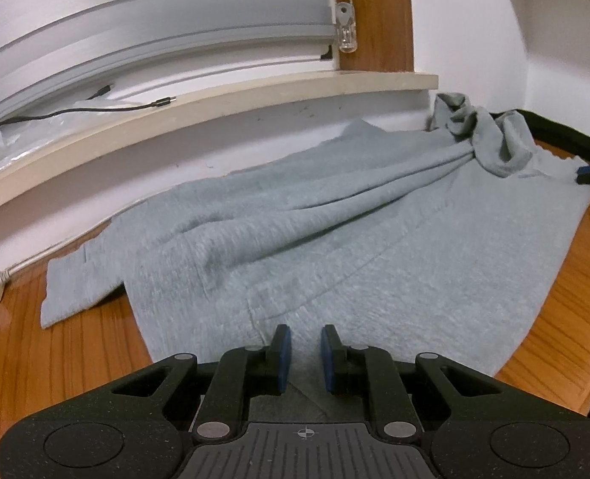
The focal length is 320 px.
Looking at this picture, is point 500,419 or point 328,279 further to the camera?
point 328,279

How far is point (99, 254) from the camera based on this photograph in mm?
251

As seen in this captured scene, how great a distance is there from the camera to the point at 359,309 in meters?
0.183

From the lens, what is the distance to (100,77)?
1.062ft

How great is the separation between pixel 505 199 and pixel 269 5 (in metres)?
0.422

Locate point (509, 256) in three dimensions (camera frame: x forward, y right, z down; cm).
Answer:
(21.2, 17.1, 1.1)

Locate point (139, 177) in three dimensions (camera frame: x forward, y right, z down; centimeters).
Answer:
(34.8, -18.7, -7.7)

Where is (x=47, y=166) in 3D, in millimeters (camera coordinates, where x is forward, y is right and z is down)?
(246, -253, -79)

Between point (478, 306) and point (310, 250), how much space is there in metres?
0.126

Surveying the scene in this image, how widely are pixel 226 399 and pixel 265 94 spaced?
34.4 centimetres

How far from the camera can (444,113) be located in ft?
1.554

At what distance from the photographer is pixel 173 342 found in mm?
171

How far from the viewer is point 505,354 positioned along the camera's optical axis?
14.4 centimetres

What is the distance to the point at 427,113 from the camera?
1.775 ft

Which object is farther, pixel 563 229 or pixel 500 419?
pixel 563 229

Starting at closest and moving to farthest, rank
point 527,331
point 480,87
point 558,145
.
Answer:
1. point 527,331
2. point 558,145
3. point 480,87

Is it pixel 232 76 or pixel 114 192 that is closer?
pixel 114 192

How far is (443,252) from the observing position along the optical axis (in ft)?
0.733

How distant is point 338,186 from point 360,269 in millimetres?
101

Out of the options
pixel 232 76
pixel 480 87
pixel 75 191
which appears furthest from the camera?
pixel 480 87

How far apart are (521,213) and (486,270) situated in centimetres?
11.8

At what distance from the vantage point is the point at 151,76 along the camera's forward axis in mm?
371

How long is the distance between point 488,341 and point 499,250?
0.325 ft
